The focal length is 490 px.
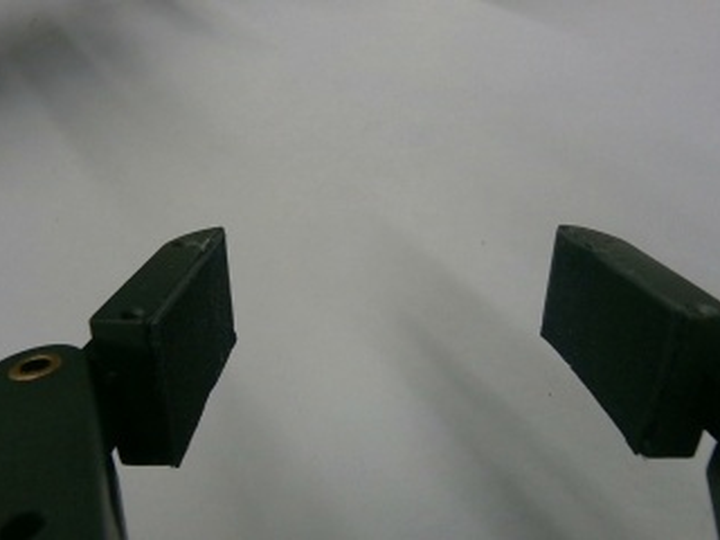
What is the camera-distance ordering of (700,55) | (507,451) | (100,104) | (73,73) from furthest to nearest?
(73,73), (100,104), (700,55), (507,451)

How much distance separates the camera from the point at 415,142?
0.698 feet

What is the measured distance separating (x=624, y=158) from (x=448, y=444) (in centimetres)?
12.5

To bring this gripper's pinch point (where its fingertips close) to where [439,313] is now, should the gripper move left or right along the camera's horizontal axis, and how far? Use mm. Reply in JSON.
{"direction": "right", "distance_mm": 20}

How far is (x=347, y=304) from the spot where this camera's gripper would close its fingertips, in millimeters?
69

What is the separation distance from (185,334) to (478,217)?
13.3cm

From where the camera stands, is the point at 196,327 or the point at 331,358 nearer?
the point at 196,327

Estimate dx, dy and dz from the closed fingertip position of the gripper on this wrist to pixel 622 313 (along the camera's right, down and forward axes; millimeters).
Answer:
(37, 1, -30)

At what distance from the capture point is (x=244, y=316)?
0.616ft

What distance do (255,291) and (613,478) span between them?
5.28 inches

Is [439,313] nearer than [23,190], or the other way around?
[439,313]

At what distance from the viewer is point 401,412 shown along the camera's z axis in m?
0.156

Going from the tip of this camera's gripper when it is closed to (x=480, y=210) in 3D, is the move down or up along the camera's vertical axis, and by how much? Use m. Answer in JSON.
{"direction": "up", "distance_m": 0.029}

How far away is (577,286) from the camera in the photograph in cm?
9.5

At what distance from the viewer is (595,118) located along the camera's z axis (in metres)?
0.197

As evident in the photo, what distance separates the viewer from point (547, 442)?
0.142 metres

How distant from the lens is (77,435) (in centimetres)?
5.7

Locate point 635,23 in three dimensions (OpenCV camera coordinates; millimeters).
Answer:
(124, -111, 219)

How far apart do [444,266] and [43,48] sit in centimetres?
33.9

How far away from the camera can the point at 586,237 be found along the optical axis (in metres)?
0.097

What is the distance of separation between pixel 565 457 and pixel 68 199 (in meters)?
0.253

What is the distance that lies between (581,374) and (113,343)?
0.083m

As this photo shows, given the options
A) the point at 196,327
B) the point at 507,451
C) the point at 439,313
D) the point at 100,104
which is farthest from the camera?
the point at 100,104

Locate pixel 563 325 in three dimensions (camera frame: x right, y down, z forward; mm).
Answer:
(42, 11, 101)

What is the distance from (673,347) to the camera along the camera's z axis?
0.235ft

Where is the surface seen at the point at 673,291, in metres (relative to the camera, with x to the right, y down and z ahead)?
(0.049, 0.003, 0.076)

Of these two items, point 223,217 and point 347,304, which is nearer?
point 347,304
